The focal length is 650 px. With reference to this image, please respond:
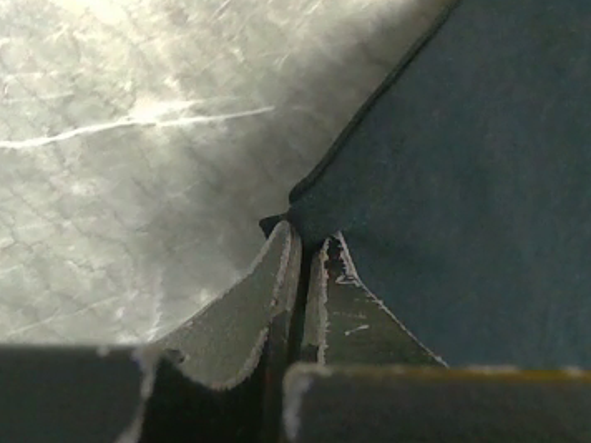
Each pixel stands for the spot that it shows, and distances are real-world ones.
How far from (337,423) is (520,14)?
219mm

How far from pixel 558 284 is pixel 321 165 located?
0.129 meters

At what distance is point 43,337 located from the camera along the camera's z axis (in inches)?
8.10

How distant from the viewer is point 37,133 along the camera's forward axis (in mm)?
183

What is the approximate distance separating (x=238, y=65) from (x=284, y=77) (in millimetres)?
16

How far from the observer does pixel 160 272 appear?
212 mm

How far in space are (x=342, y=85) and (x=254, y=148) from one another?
0.036 m

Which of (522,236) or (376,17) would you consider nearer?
(376,17)

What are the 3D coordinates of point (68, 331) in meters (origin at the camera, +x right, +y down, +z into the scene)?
(-0.069, 0.033, 0.208)

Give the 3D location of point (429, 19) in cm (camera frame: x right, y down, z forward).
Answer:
(4.6, -6.9, 21.4)

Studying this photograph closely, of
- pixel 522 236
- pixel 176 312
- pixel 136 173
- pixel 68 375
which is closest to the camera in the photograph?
pixel 68 375

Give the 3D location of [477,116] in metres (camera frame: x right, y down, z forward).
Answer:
(0.064, -0.037, 0.223)

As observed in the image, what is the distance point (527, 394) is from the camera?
0.108ft

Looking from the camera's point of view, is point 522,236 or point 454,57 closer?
point 454,57

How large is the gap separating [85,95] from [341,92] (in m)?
0.080

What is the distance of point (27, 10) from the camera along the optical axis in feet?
0.557

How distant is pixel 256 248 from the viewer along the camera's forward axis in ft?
0.727

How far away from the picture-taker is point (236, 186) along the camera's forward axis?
211 mm

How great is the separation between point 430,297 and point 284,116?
0.090m

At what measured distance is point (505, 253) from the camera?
25.0 centimetres

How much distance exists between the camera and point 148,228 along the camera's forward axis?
0.205 metres

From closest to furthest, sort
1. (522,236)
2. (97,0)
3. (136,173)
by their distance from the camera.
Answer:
1. (97,0)
2. (136,173)
3. (522,236)

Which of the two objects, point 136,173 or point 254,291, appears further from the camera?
point 136,173
